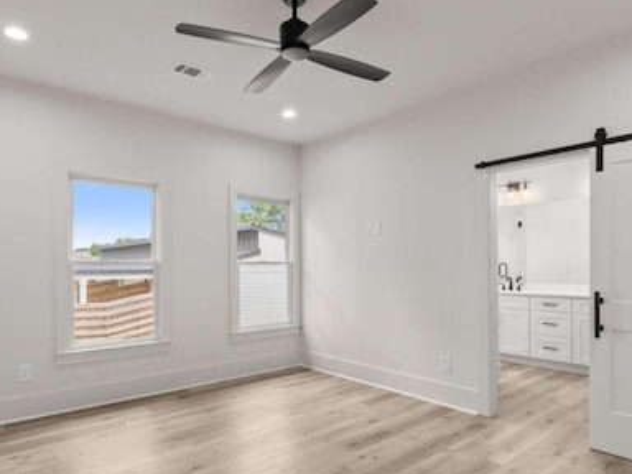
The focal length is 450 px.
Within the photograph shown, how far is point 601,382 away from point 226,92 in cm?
380

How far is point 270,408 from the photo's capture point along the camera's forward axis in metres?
3.91

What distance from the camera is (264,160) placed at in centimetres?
548

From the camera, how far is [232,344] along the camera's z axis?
5010 mm

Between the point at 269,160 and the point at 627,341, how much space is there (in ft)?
13.2

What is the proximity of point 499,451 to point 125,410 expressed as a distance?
3098mm

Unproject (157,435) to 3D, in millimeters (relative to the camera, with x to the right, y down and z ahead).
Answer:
(-1222, 1525, 3277)

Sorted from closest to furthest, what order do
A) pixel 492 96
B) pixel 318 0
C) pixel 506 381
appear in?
pixel 318 0 → pixel 492 96 → pixel 506 381

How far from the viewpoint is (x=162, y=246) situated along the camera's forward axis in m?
4.56

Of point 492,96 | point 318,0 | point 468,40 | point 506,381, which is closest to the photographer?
point 318,0

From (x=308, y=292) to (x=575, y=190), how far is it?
12.4 feet

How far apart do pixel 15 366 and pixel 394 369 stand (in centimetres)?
348

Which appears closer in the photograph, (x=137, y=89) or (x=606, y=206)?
(x=606, y=206)

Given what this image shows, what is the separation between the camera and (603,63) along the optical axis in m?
3.29

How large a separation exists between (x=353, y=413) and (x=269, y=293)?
2116 millimetres

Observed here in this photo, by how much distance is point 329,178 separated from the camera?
17.8 ft

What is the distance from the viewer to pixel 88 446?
306cm

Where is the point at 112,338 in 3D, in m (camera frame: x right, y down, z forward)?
(-2.01, 1.01, 4.27)

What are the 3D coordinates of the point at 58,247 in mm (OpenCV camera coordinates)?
(-2303, 104, 3903)

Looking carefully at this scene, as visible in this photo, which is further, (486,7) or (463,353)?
(463,353)

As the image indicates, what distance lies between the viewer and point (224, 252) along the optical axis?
502 cm

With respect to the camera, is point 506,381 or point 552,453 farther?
point 506,381

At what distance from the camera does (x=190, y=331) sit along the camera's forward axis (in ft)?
15.3
